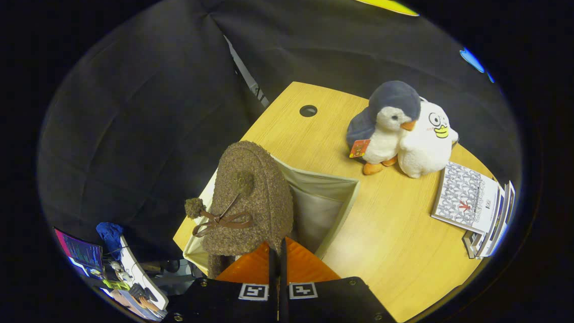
Q: Is it the worktop at (395, 238) or the surface at (159, 210) that's closer to the camera?
A: the worktop at (395, 238)
Q: In this image, which is closer: the surface at (142, 133) or the surface at (184, 236)?
A: the surface at (184, 236)
Q: The surface at (374, 132) — depth?
A: approx. 28.0 cm
Q: Say how far the surface at (159, 210) is from the worktop at (395, 238).
A: approx. 109.6 cm
Q: From the surface at (210, 138), how far is the surface at (184, 236)?
A: approx. 56.0 cm
Q: The surface at (144, 184) is how far from the camera?
A: approx. 58.5 cm
